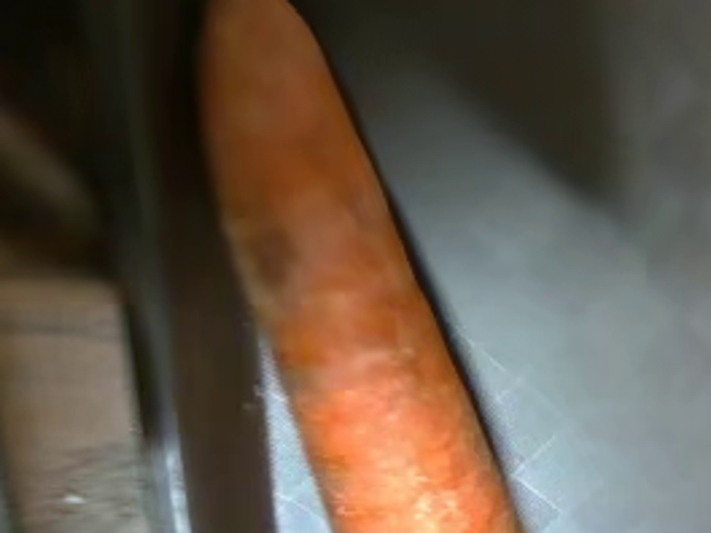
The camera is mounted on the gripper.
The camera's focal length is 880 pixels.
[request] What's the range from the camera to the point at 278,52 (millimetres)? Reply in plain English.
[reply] From where the picture was taken, the point at 278,52 is about 100 millimetres away.
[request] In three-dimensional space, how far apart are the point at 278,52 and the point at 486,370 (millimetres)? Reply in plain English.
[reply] The 3D distance between the point at 278,52 and the point at 486,370 comes to 58 millimetres.
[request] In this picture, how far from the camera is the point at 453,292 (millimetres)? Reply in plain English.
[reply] The point at 453,292 sits 126 millimetres from the camera.
